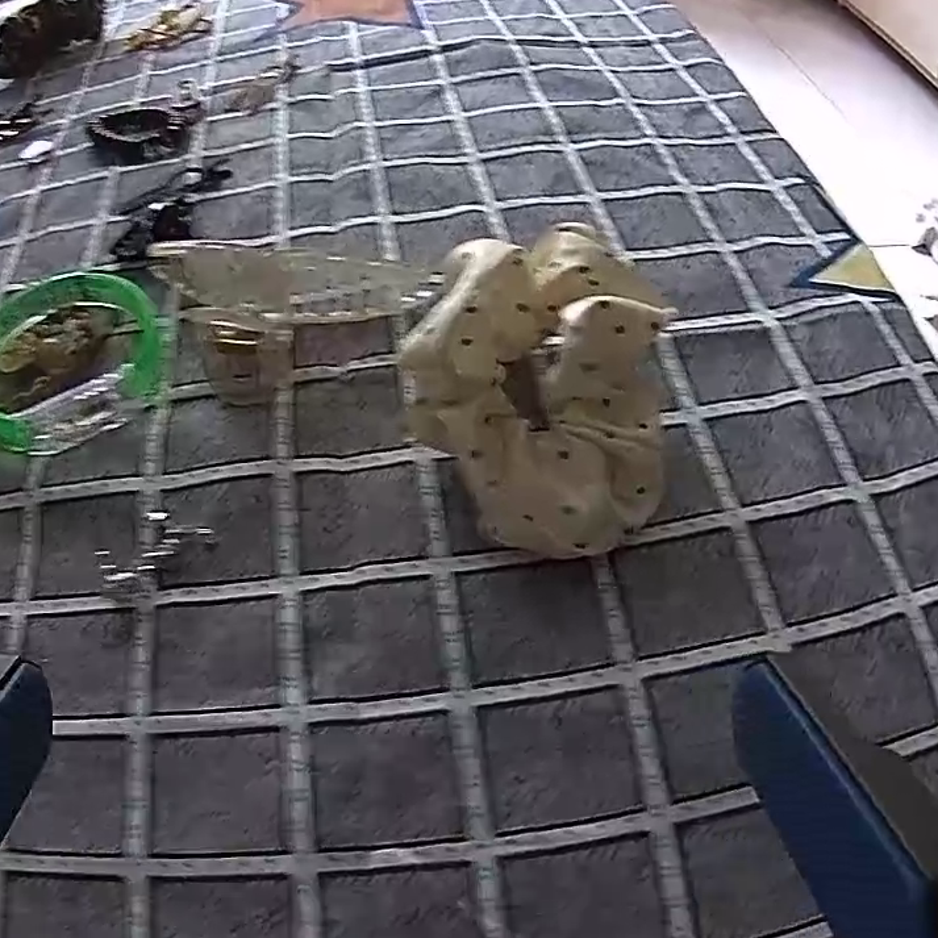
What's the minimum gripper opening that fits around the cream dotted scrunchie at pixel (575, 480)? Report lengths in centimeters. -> 7.0 centimeters.
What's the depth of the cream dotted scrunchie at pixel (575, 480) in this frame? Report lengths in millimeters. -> 211 millimeters.
